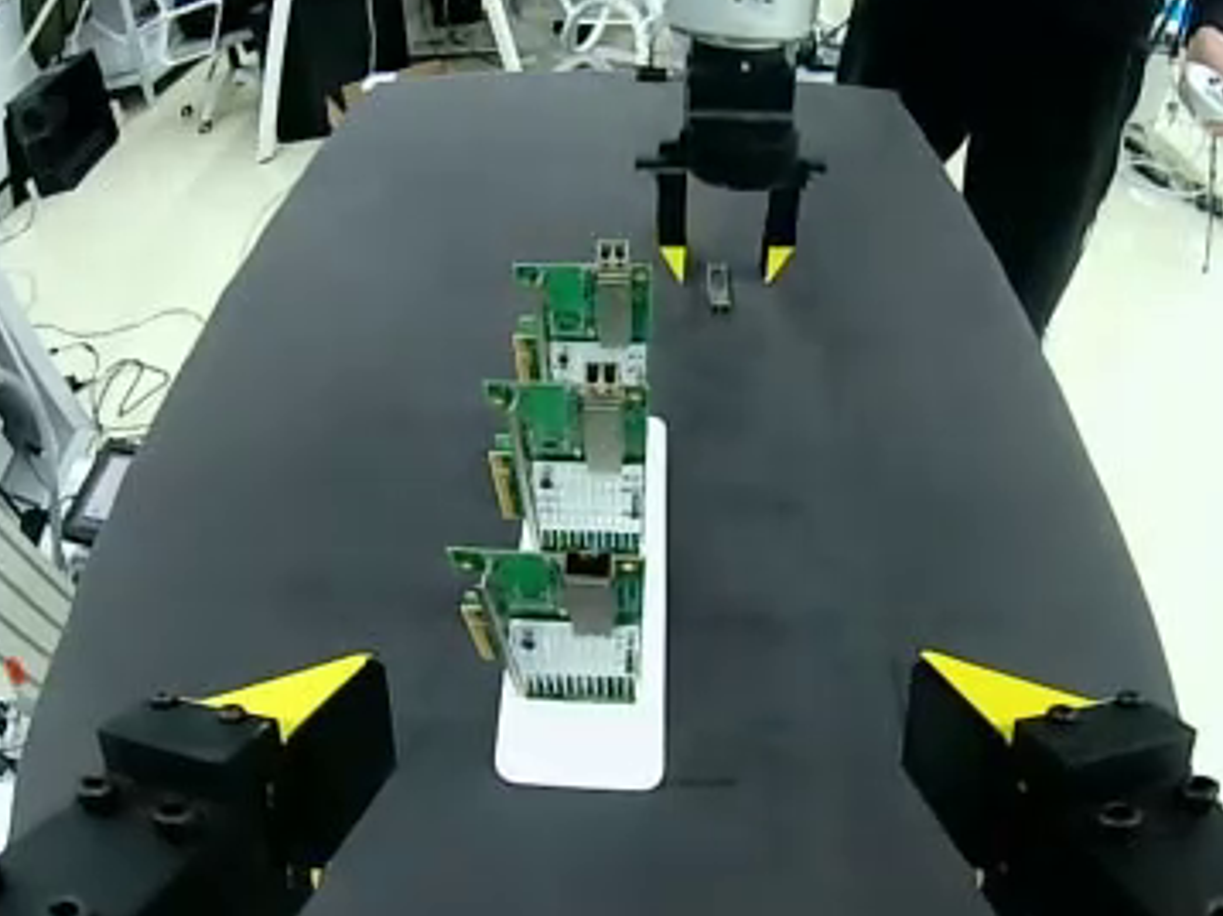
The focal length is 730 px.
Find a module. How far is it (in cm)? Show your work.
Pixel: (558, 616)
Edge pixels: (465, 619), (639, 629)
Span in pixels = sqrt((639 - 465)**2 + (629 - 619)**2) = 174 px
Real span ~ 6.3 cm
Distance = focal length * real span / span in pixels = 730 * 6.3 / 174 = 26.4 cm
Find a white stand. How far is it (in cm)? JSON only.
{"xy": [558, 743], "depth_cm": 31.6}
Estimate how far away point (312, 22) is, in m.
2.073
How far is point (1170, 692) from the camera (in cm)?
32.6
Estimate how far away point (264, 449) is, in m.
0.430
